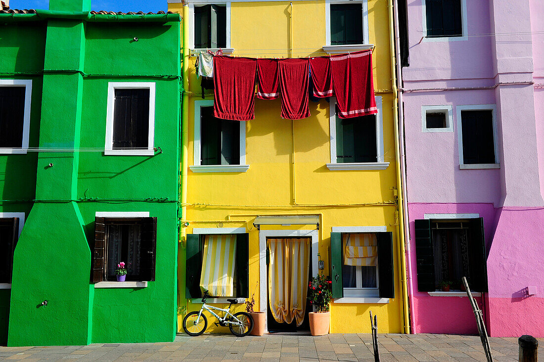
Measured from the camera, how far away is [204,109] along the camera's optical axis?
39.1ft

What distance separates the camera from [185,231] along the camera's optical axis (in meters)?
11.4

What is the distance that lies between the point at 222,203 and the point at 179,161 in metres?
1.48

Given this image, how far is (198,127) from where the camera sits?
11672 millimetres

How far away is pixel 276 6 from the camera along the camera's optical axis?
12031mm

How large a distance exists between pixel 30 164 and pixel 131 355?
5011mm

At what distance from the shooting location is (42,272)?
10.2m

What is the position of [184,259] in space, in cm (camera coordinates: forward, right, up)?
(1123, -212, -190)

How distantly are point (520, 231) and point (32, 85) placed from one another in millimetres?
11967

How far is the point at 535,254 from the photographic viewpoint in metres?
10.7

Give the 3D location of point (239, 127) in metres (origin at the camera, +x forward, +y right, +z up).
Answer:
(11.84, -0.84, 1.36)

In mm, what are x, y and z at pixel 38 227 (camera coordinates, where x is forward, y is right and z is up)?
(10266, -5171, -1036)

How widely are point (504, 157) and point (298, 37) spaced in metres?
5.84

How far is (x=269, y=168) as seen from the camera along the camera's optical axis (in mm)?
11531

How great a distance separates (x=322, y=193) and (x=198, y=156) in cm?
323

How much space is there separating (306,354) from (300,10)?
8359 millimetres

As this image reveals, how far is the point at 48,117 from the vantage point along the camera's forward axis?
10664 mm

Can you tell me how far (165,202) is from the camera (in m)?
10.7
